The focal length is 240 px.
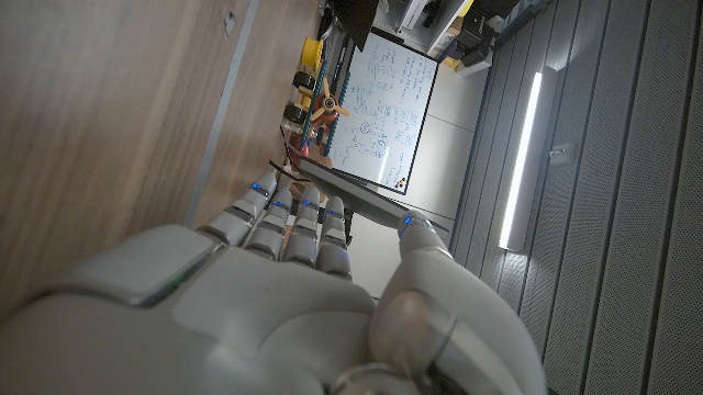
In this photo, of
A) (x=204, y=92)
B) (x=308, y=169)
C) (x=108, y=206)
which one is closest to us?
(x=108, y=206)

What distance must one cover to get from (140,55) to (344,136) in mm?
1949

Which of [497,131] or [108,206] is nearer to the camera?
[108,206]

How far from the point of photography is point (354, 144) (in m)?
2.031

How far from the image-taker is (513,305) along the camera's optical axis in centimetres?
156.7

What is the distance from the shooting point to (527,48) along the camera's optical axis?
2.031 meters

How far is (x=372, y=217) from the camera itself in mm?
570

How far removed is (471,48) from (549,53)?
0.558 meters

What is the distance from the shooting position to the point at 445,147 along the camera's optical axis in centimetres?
239.4

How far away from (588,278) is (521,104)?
131.4cm

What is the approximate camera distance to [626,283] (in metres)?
1.073

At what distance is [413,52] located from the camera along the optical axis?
2.090 metres

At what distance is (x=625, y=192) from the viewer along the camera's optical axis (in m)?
1.159

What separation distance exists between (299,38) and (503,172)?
199.8 cm

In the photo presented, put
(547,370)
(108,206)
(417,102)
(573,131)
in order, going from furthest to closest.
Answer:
(417,102), (573,131), (547,370), (108,206)

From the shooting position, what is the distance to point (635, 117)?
3.908ft

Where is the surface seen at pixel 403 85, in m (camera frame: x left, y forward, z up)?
(-0.487, 2.082, 0.938)

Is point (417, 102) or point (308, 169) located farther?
point (417, 102)

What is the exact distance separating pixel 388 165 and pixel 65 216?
204.4cm

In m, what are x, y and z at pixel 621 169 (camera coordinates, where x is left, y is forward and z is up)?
(-1.350, 1.198, 0.154)

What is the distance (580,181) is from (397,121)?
4.116ft

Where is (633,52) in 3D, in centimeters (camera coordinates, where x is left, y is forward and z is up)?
(-148.7, 126.5, 72.7)

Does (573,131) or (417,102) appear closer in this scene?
(573,131)
